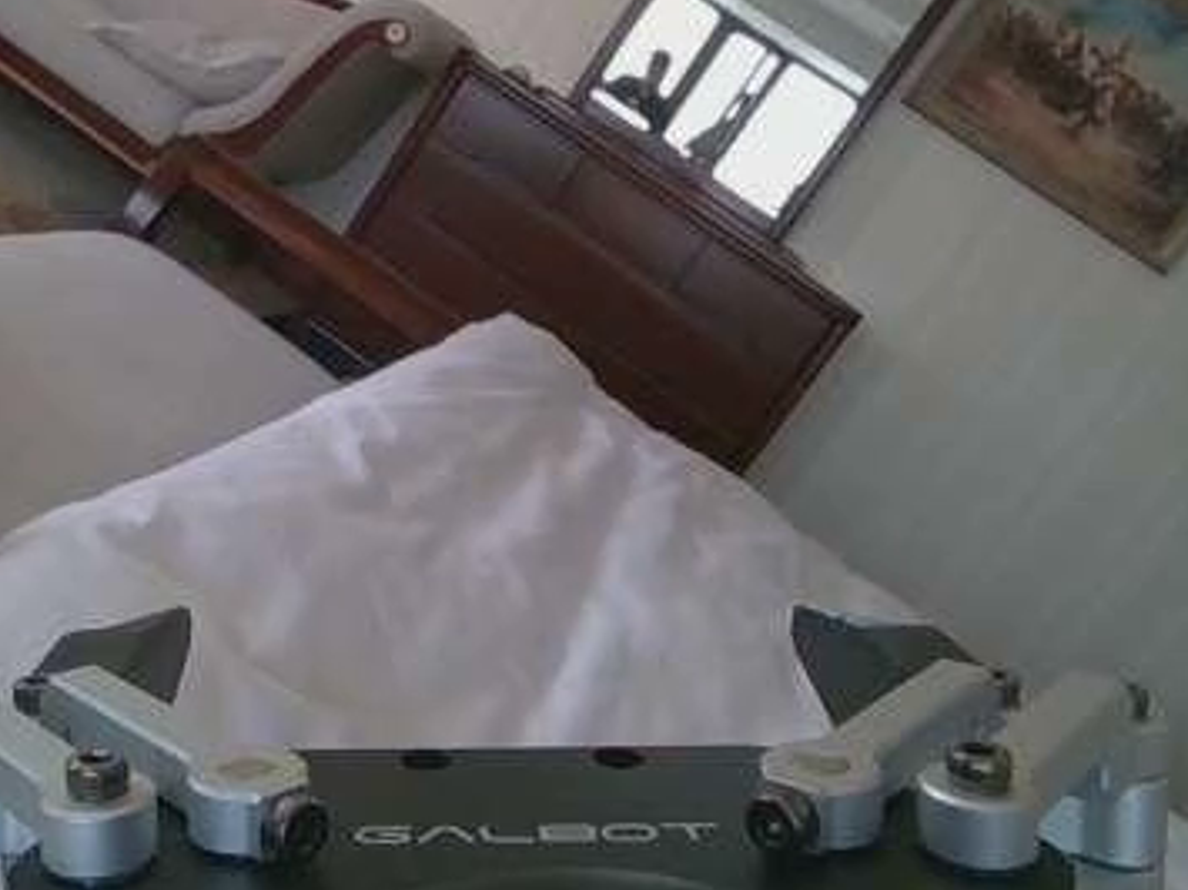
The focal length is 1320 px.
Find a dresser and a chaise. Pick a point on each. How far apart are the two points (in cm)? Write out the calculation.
Dresser: pixel (510, 205), depth ≈ 318.2 cm
Chaise: pixel (132, 38), depth ≈ 313.4 cm
Gap across the image ≈ 98.3 cm
Depth gap = 318.2 - 313.4 = 4.8 cm
Distance = sqrt(gap across the image^2 + depth gap^2) = sqrt(98.3^2 + 4.8^2) = 98.4 cm
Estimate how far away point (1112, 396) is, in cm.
338.4
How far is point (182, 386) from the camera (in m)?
1.362
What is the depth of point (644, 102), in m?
3.529
